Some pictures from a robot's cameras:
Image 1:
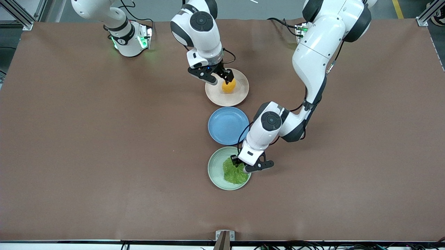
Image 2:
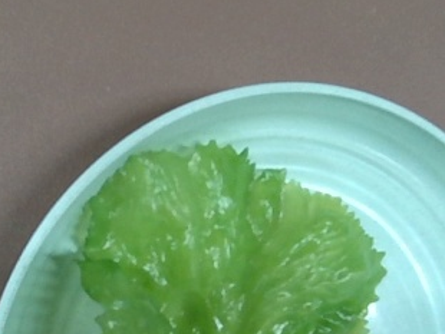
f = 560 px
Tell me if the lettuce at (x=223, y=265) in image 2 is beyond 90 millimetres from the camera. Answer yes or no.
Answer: yes
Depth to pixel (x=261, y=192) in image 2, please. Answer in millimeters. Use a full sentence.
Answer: Pixel (x=261, y=192) in image 2 is at a depth of 176 millimetres.
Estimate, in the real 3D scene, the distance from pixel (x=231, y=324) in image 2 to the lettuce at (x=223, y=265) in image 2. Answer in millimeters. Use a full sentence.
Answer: Pixel (x=231, y=324) in image 2 and the lettuce at (x=223, y=265) in image 2 sit about 18 millimetres from each other.
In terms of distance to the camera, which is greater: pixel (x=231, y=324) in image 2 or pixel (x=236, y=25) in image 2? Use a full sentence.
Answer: From the camera's viewpoint, the farther of pixel (x=231, y=324) in image 2 and pixel (x=236, y=25) in image 2 is pixel (x=236, y=25) in image 2.
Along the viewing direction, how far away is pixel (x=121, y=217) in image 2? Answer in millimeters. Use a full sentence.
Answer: In camera coordinates, pixel (x=121, y=217) in image 2 has a depth of 158 millimetres.
